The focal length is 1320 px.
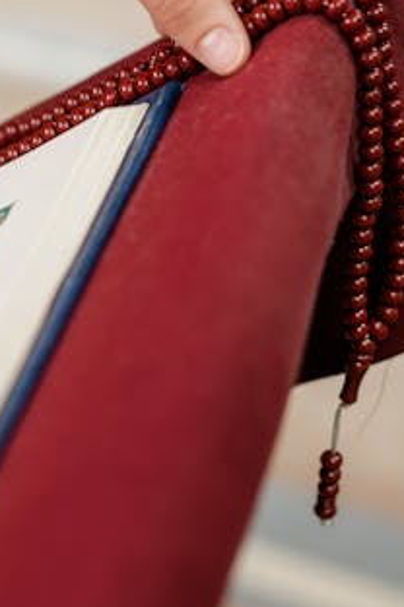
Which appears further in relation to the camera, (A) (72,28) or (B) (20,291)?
(A) (72,28)

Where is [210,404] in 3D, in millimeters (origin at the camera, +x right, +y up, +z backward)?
(2, -25, -334)

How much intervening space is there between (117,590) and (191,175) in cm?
14

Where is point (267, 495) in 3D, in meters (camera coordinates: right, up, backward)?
(0.07, -0.20, -1.40)

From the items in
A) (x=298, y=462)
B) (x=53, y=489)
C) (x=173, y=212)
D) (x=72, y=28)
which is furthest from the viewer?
(x=72, y=28)

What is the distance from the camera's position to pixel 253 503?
0.33 m

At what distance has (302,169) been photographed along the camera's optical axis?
40cm

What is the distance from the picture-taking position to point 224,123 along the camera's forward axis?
423mm

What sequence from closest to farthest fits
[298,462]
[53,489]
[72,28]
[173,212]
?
[53,489]
[173,212]
[298,462]
[72,28]

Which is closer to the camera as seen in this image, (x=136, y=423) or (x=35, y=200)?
(x=136, y=423)

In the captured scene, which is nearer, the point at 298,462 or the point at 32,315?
the point at 32,315

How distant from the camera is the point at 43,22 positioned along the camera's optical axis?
7.35 feet

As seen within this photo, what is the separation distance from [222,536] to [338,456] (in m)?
0.24

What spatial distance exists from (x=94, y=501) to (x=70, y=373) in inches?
1.9

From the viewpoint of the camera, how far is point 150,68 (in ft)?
1.66

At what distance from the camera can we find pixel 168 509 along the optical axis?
316mm

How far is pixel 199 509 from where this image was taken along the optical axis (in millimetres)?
320

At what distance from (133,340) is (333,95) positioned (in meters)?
0.14

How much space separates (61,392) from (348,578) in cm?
97

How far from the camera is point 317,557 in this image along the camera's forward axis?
4.27ft

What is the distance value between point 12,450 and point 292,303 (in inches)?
3.3

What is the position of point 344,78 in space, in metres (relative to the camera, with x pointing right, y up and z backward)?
(0.05, 0.08, -0.46)

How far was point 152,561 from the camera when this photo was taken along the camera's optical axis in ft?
1.01
